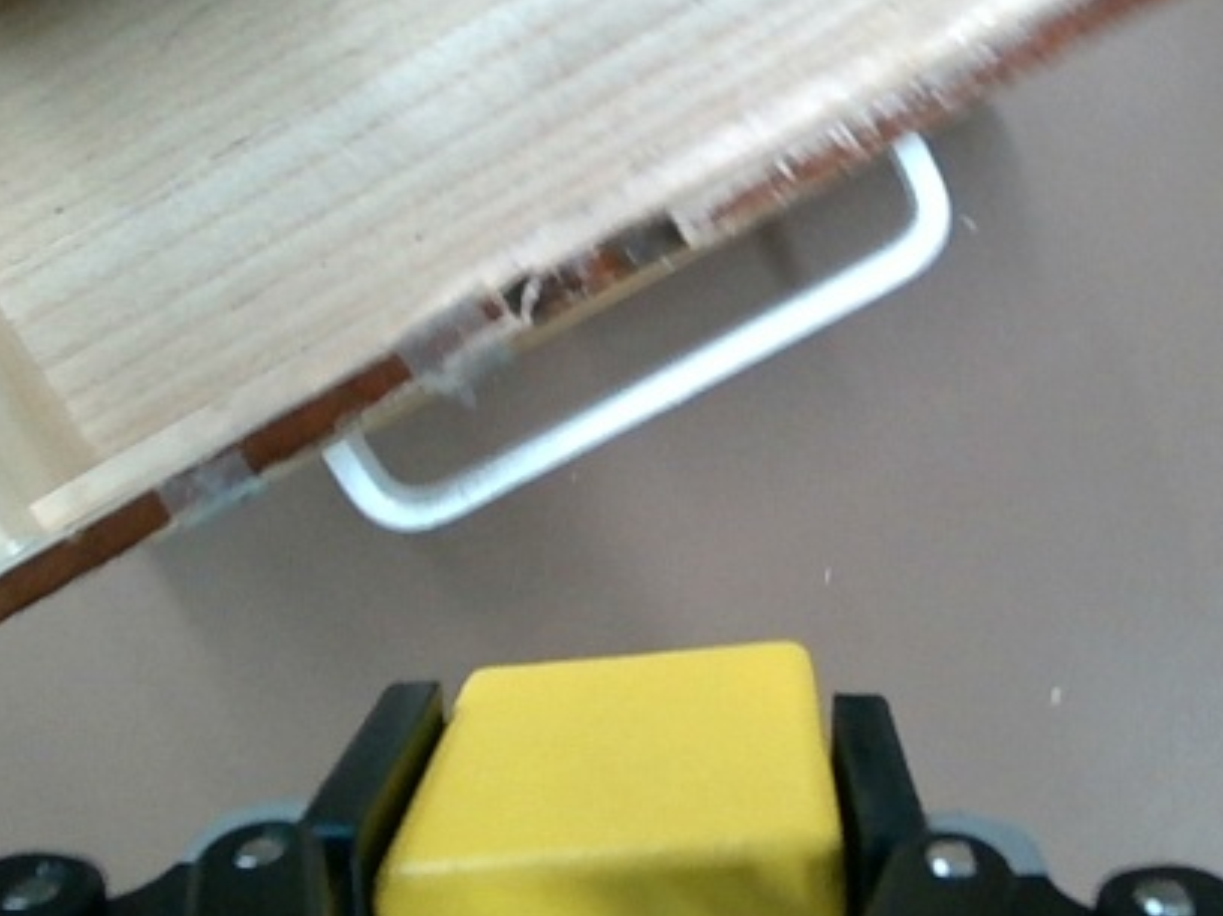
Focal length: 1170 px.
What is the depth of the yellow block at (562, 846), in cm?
12.4
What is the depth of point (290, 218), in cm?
30.9
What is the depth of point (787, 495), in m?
0.442
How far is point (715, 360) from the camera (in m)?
0.295
